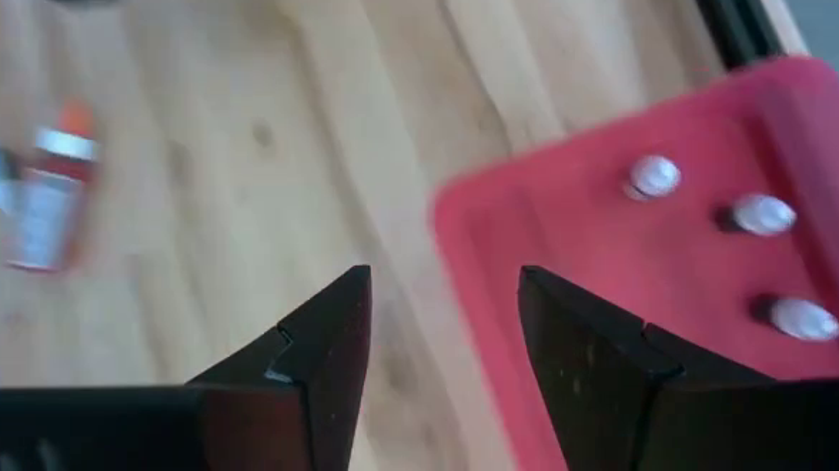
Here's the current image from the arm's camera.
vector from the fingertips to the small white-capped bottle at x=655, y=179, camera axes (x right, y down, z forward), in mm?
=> (110, -35, 117)
